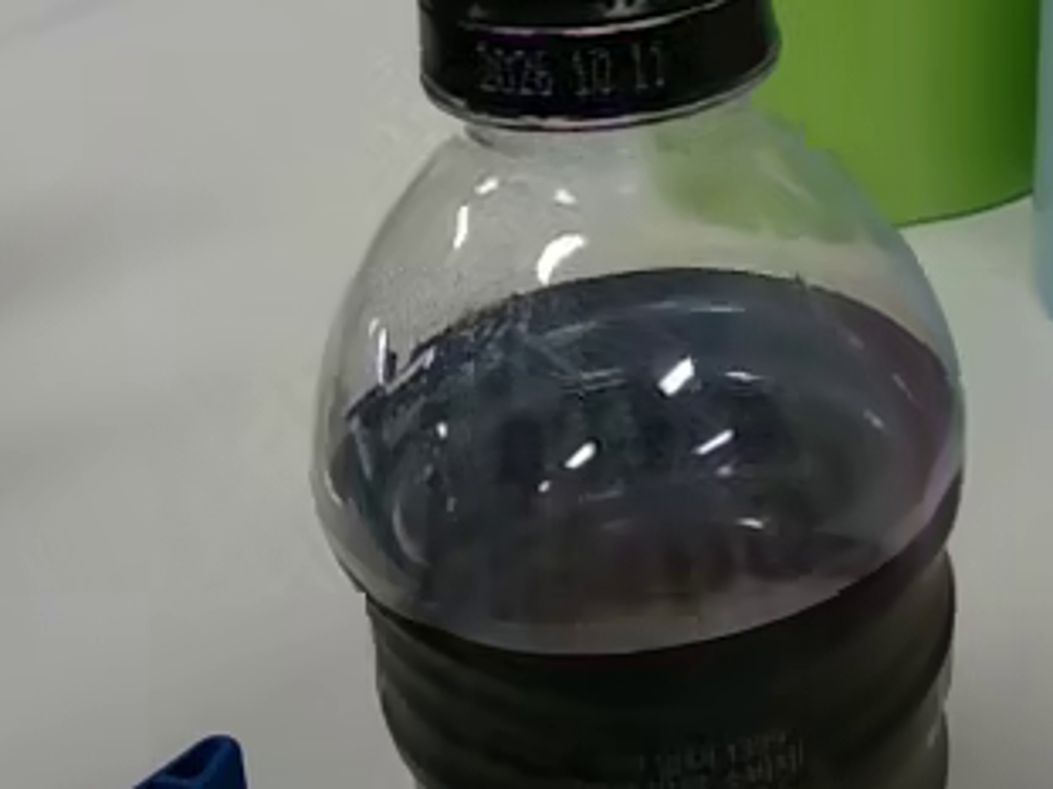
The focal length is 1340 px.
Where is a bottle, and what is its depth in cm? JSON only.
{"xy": [645, 492], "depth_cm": 11.5}
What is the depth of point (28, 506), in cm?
34.0
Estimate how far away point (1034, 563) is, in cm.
29.5
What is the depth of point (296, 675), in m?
0.283
